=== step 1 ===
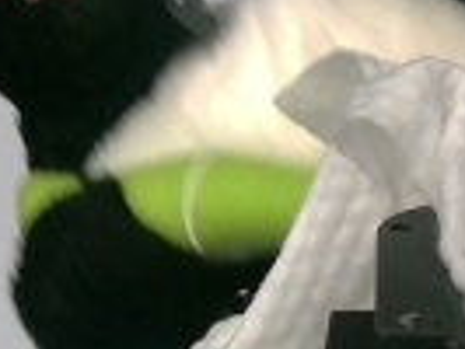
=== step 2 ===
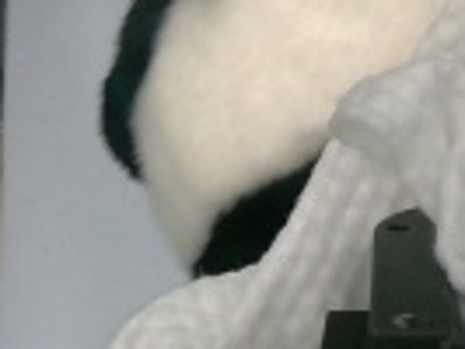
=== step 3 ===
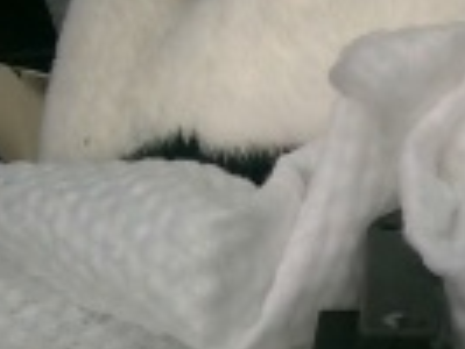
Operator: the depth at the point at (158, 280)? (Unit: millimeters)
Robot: 97
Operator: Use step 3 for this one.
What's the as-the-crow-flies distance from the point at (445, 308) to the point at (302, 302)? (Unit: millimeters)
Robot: 22
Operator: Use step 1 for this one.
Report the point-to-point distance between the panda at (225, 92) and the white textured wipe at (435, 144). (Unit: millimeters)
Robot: 65
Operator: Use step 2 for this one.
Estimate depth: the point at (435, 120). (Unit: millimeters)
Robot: 100
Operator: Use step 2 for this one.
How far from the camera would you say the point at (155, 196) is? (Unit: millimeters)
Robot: 158
